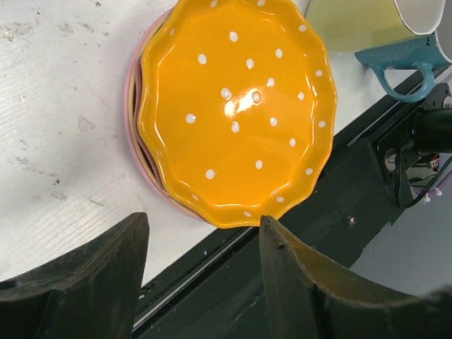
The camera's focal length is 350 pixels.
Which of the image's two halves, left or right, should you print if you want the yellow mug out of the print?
Left
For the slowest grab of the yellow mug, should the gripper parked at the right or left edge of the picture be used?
Left
